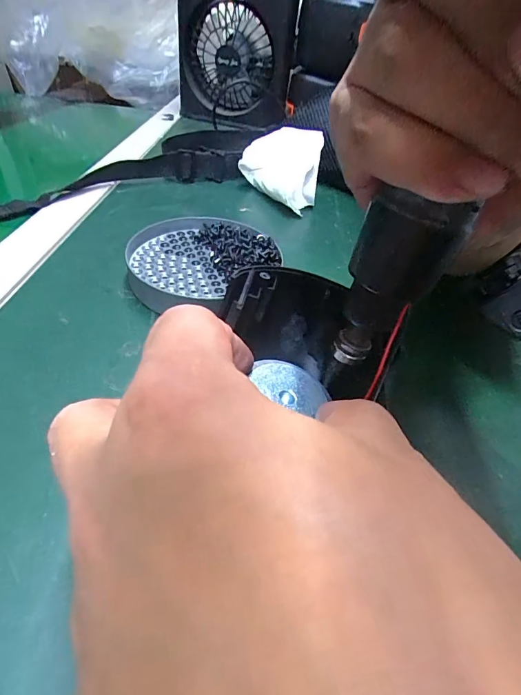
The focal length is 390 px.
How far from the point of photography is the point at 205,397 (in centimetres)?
7.4

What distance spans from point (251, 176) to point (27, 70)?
66.7 centimetres

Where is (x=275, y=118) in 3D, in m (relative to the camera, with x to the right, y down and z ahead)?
(0.024, -0.376, 0.635)

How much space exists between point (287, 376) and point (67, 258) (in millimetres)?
226

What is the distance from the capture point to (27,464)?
177 mm

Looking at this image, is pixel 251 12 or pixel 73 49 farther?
pixel 73 49

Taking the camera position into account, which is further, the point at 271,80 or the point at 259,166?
the point at 271,80

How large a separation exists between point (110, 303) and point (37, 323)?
4.6 cm

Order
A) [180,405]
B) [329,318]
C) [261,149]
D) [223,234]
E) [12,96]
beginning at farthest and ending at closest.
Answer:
[12,96], [261,149], [223,234], [329,318], [180,405]

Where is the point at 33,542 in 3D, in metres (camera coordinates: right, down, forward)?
(-0.090, 0.077, 0.153)

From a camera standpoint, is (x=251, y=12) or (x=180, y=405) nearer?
(x=180, y=405)

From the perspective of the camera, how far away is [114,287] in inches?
10.90

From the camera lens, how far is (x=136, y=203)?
0.388 m

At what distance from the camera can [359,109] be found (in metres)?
0.105

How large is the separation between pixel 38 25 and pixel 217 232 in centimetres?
79.2

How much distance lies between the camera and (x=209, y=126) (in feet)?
2.101

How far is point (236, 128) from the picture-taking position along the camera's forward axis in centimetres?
62.3

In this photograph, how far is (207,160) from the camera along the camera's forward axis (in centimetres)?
42.9

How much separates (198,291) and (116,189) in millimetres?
210

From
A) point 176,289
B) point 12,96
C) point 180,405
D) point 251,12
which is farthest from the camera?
point 12,96

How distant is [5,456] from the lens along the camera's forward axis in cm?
17.8

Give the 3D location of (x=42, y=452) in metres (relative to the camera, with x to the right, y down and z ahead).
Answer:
(-0.103, 0.050, 0.182)

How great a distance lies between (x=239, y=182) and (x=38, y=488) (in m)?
0.381
